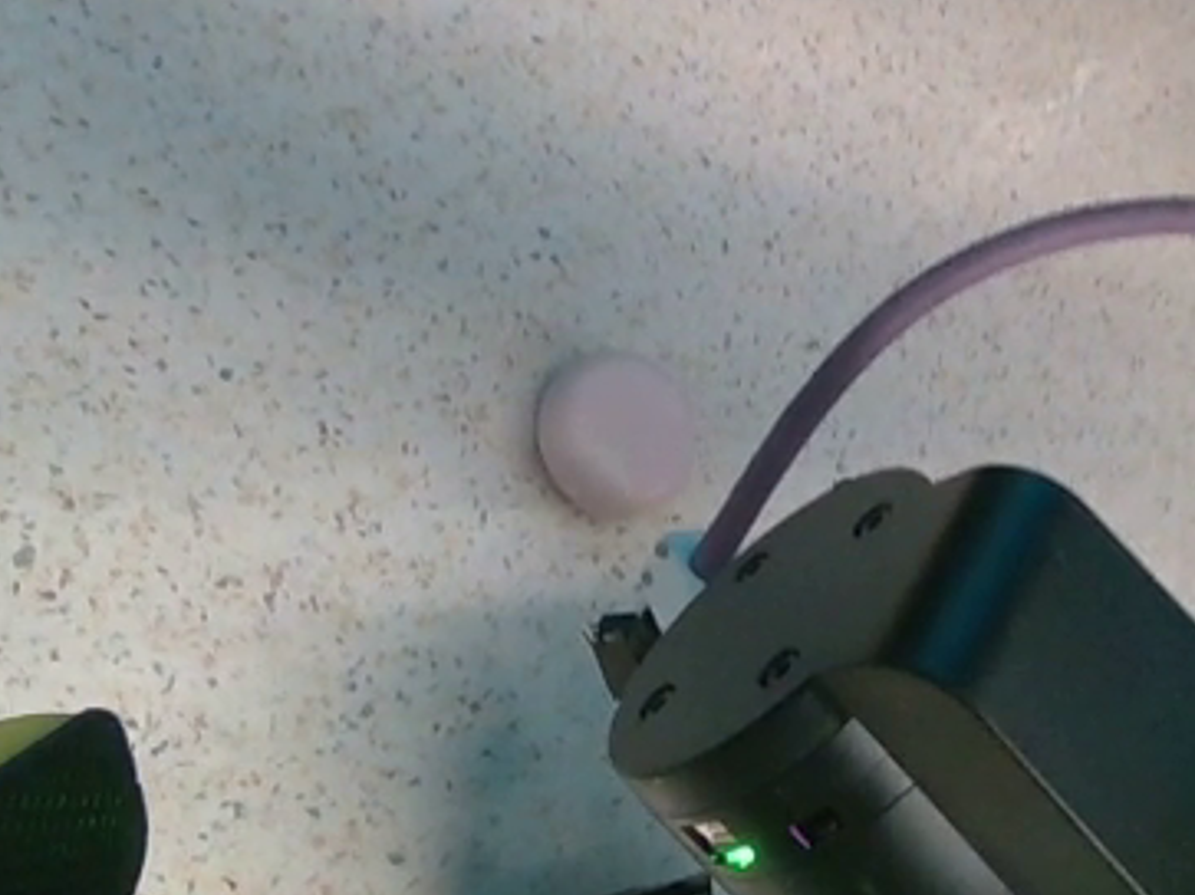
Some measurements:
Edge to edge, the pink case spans 47 mm.
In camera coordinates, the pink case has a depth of 365 mm.
